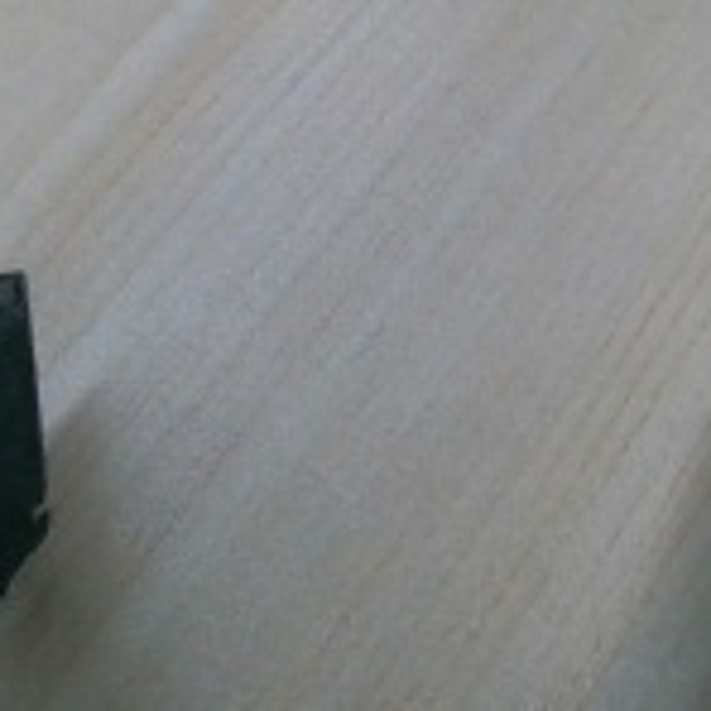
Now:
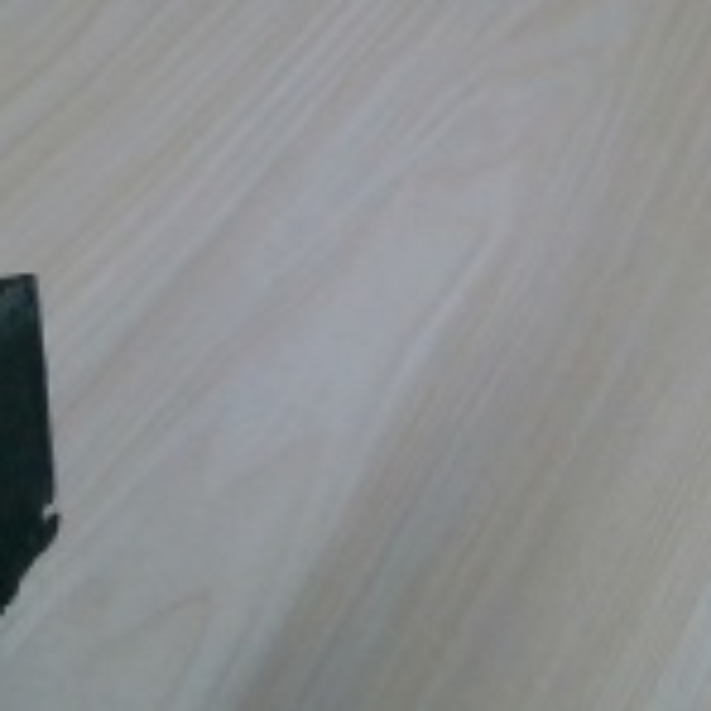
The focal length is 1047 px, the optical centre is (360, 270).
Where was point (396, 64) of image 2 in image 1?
out of view
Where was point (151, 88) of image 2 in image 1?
out of view
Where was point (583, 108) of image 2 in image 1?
out of view
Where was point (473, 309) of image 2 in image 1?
out of view
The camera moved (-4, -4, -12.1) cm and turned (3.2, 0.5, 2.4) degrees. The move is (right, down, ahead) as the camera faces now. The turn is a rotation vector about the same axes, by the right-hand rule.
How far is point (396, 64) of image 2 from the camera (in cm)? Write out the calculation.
Match in image 1: out of view, so can't triangulate
Depth by eye ≈ 30.1 cm
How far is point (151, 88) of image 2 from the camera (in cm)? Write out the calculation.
Match in image 1: out of view, so can't triangulate
Depth by eye ≈ 29.7 cm
